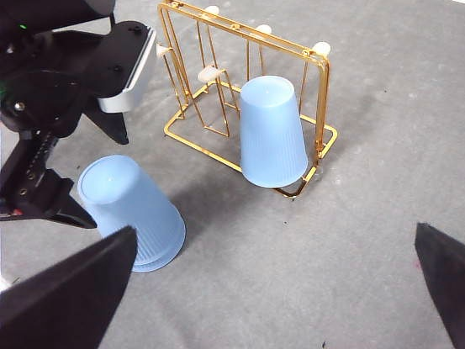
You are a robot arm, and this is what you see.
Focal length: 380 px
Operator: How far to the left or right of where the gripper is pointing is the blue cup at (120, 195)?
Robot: Roughly 14 cm left for the blue cup at (120, 195).
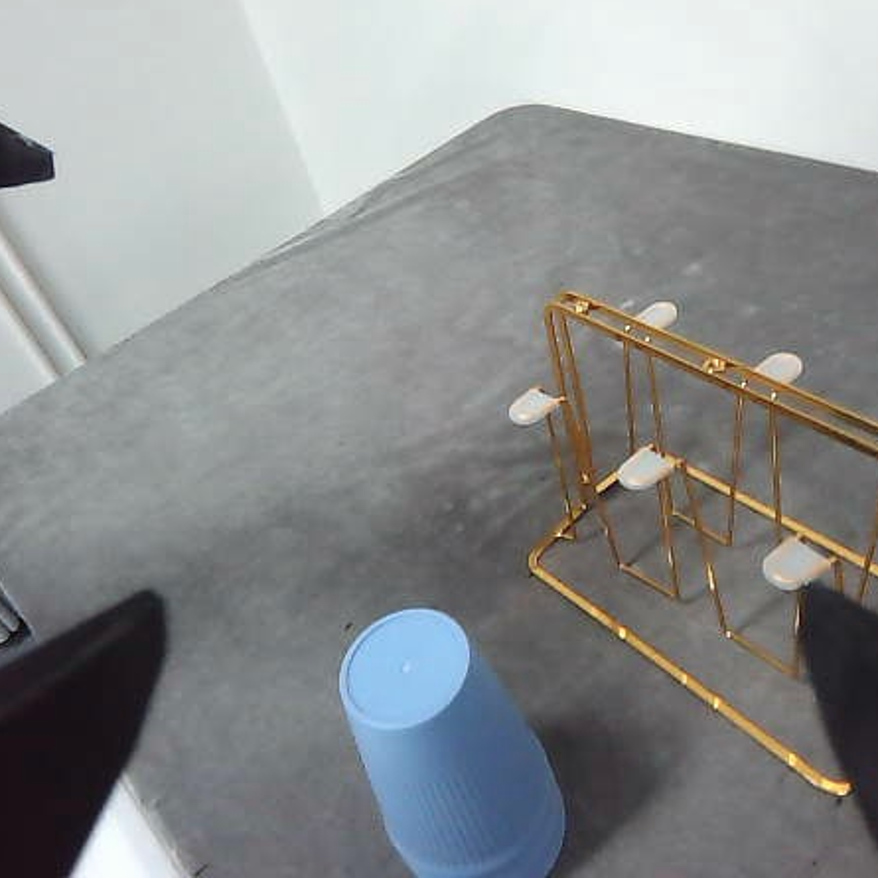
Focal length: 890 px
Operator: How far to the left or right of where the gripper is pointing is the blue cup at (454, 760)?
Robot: Roughly 1 cm left for the blue cup at (454, 760).
